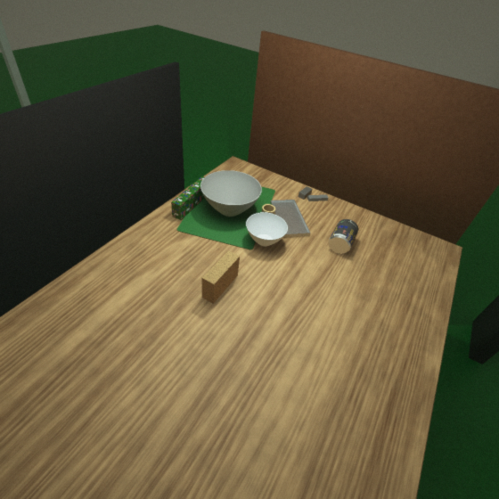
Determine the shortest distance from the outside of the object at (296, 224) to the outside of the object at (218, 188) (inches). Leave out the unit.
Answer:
3.5
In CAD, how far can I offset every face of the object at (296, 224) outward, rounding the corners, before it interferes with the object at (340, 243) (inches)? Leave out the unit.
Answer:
2.8
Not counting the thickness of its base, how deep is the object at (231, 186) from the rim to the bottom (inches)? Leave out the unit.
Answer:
3.8
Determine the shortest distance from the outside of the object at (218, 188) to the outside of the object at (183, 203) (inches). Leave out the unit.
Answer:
0.8
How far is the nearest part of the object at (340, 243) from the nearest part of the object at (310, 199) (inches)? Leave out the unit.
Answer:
7.3
